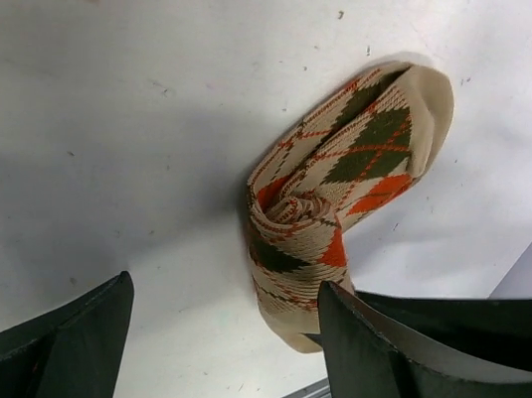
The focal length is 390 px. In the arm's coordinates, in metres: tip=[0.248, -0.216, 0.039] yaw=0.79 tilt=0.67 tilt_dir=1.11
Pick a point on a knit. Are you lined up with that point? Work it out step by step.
Knit: pixel (365, 146)
Going straight down, the gripper lands at: (184, 243)
Error right in the picture ~ 0.087 m
Error up in the picture ~ 0.029 m
Picture right, in the arm's axes = (cos(yaw), sin(yaw)) = (cos(0.79), sin(0.79)) = (0.704, 0.710)
Picture up, in the arm's axes = (-sin(yaw), cos(yaw)) = (-0.710, 0.704)
Move = error right * picture right + error up * picture up = 0.087 * (0.704, 0.710) + 0.029 * (-0.710, 0.704) = (0.041, 0.082) m
Target = tip + move = (0.248, -0.216) + (0.041, 0.082) = (0.289, -0.134) m
Distance to move = sqrt(0.041**2 + 0.082**2) = 0.092 m
Lined up (within 0.02 m)? 0.092 >= 0.02, so no
